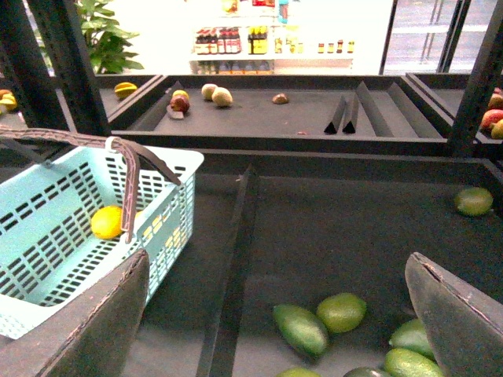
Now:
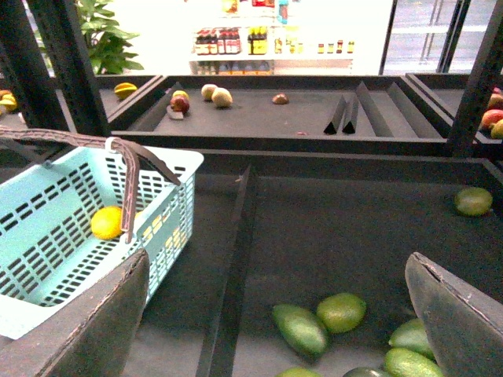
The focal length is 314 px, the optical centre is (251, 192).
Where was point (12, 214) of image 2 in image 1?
[12, 214]
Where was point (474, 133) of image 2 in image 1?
[474, 133]
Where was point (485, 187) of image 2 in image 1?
[485, 187]
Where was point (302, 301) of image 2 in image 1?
[303, 301]
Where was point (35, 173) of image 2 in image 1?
[35, 173]
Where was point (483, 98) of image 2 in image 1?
[484, 98]
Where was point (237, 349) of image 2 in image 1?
[238, 350]
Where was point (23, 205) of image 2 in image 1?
[23, 205]
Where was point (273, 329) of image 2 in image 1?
[273, 329]
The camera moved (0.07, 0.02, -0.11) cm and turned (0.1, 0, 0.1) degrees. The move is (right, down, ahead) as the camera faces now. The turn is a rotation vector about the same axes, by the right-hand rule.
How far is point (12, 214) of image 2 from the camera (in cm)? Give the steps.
Same point in image 1: (12, 214)
Lens distortion: small
Corrected for the turn = (12, 214) rotated by (-0.1, 0, -0.1) degrees = (12, 215)
Disparity in y = 215 − 214 = 1 px, too small to triangulate
Estimated depth ≈ 53.6 cm
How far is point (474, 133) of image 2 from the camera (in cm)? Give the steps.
Same point in image 1: (474, 133)
Lens distortion: small
Corrected for the turn = (474, 133) rotated by (-0.1, 0, -0.1) degrees = (474, 133)
Disparity in x = 474 − 474 = 0 px, too small to triangulate
Estimated depth ≈ 84.3 cm
